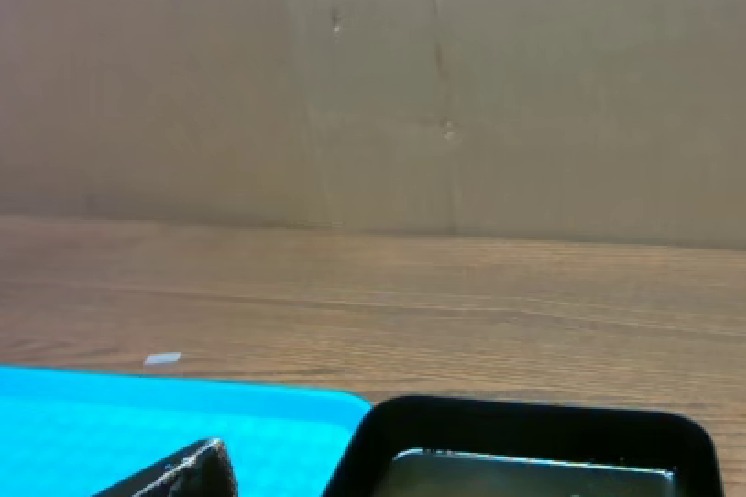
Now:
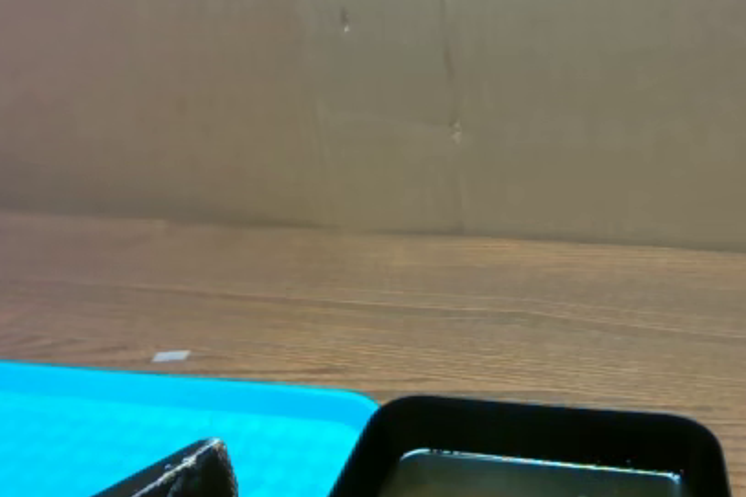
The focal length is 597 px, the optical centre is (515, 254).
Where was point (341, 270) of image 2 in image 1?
[334, 271]
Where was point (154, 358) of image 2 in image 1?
[146, 361]
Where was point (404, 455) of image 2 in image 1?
[397, 455]
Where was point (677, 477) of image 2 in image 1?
[670, 475]
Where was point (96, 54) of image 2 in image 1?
[85, 55]
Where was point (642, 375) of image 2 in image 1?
[635, 372]
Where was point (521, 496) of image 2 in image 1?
[515, 495]
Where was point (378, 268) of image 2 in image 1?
[371, 268]
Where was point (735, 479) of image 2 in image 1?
[728, 476]
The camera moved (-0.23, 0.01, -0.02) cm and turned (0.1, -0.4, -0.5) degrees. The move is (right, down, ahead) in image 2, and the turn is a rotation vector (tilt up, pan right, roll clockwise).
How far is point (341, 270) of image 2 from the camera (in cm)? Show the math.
Same point in image 1: (334, 271)
Lens distortion: small
With the camera's turn undone = (334, 271) rotated by (-0.1, 0.4, 0.5) degrees = (338, 270)
Parallax in x = 338 - 341 = -3 px, too small to triangulate
Depth ≈ 58.5 cm
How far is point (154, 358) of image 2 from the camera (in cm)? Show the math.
Same point in image 1: (146, 361)
Lens distortion: small
With the camera's turn undone = (146, 361) rotated by (-0.1, 0.4, 0.5) degrees = (151, 358)
Parallax in x = 151 - 154 = -3 px, too small to triangulate
Depth ≈ 45.3 cm
